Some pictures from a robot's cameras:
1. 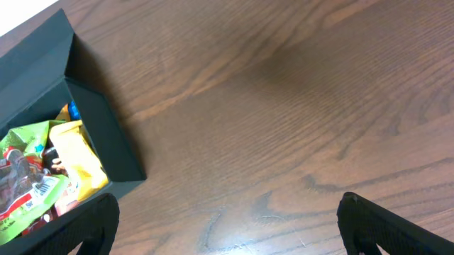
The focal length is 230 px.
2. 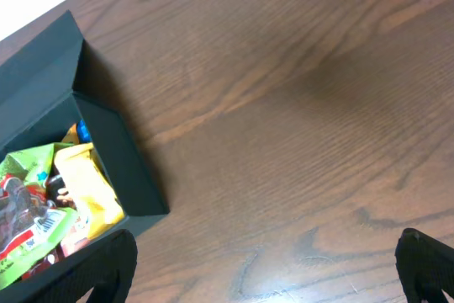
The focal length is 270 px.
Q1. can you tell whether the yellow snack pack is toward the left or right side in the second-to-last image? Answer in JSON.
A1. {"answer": "left"}

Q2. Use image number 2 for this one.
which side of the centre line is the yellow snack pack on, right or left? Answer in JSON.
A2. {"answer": "left"}

